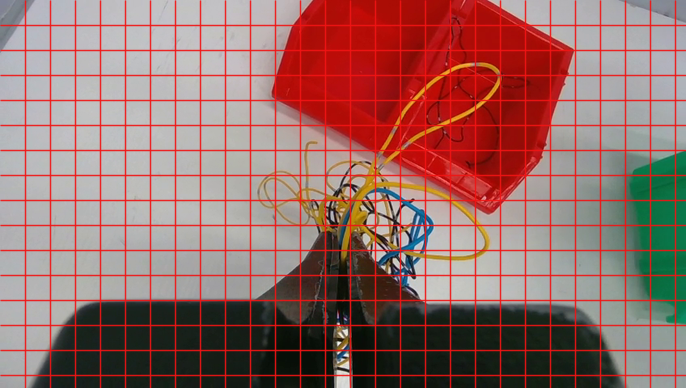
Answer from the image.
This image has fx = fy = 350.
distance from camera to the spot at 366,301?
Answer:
7.6 cm.
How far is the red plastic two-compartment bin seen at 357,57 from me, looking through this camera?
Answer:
39.2 cm.
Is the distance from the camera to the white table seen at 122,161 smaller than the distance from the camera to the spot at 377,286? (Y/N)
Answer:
N.
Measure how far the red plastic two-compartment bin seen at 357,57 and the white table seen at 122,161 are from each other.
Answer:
26.1 cm.
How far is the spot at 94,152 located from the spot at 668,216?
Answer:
56.4 cm.
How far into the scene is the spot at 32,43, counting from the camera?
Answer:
33.9 cm.
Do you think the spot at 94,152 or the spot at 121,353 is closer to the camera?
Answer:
The spot at 121,353.
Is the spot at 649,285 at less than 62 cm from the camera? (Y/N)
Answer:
Y.
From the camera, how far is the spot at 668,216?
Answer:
35.4 cm.
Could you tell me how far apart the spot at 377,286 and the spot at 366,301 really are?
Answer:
1.1 cm.
